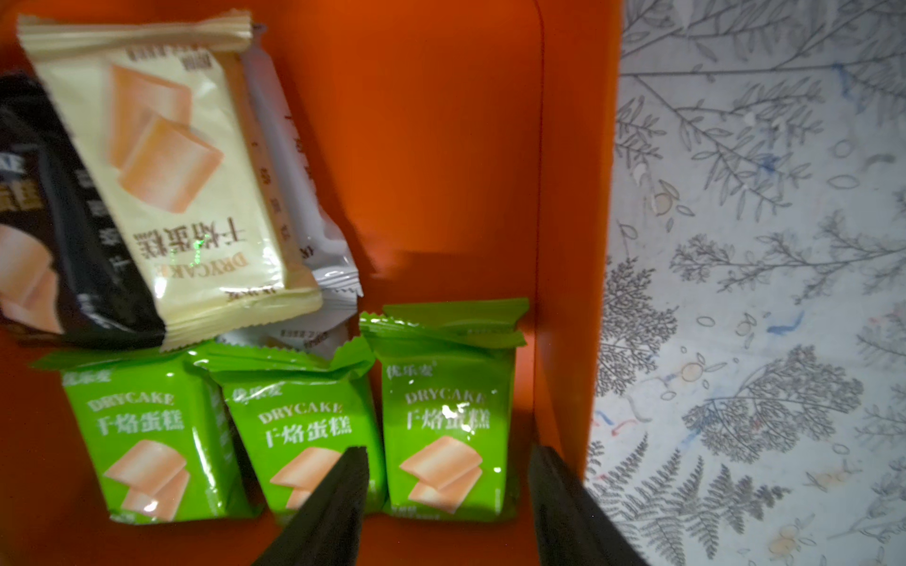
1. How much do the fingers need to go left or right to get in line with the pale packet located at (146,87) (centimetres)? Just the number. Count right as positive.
-7.5
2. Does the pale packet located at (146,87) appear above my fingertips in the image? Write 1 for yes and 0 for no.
1
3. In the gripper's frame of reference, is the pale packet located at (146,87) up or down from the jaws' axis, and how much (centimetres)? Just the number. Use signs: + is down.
-9.3
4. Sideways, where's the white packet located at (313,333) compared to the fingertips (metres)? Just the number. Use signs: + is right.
-0.049
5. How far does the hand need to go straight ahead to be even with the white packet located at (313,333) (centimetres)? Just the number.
3.0
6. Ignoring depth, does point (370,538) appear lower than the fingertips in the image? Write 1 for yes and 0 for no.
1
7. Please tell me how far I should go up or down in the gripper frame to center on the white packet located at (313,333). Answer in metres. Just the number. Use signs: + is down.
-0.023
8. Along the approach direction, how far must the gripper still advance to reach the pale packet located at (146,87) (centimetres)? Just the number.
2.6
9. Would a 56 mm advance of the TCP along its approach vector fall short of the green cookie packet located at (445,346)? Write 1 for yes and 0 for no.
0
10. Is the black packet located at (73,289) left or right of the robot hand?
left
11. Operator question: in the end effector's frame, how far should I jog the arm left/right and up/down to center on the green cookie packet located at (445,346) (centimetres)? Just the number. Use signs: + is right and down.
[-0.2, -2.3]
